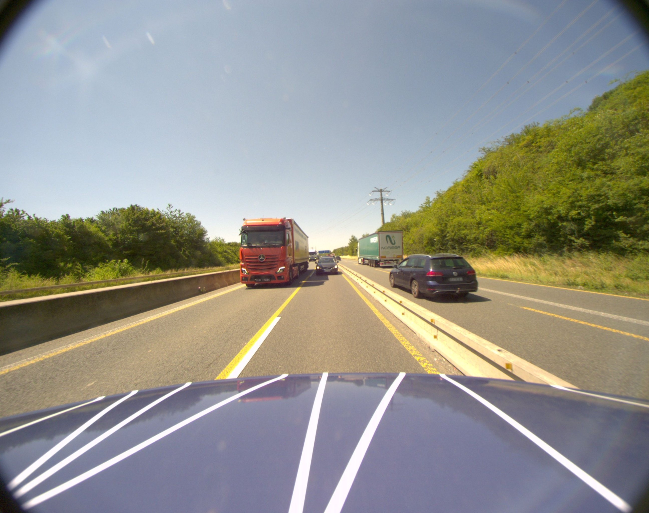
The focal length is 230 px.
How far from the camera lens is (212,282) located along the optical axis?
40.4 feet

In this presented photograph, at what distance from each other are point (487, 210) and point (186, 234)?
54.4 m

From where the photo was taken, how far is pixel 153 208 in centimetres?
4325

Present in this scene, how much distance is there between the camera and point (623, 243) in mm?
9728

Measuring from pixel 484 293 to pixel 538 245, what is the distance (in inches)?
509

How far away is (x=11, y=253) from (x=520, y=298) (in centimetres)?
4029

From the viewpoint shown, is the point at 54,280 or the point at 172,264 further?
the point at 172,264

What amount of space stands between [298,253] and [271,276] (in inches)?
214

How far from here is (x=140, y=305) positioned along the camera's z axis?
749cm

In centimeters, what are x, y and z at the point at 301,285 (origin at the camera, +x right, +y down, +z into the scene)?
(-141, 152, 1325)

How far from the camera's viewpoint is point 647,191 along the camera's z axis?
9.15 meters

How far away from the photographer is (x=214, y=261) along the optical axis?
56.8 m

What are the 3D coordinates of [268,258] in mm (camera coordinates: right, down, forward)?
(-2925, -46, 11537)

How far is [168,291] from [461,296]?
9969 millimetres

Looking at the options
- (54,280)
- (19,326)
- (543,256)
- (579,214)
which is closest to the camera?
(19,326)

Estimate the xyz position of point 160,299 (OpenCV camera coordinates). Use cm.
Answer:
(-610, 148, 843)

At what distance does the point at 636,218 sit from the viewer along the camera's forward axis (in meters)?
8.54

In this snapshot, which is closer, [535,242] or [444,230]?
[535,242]

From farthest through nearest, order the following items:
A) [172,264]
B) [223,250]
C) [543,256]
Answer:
[223,250] > [172,264] > [543,256]

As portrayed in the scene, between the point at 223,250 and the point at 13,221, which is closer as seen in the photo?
the point at 13,221

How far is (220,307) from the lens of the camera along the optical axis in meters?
8.16

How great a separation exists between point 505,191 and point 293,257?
14.9 meters

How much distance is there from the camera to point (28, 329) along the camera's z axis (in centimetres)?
470
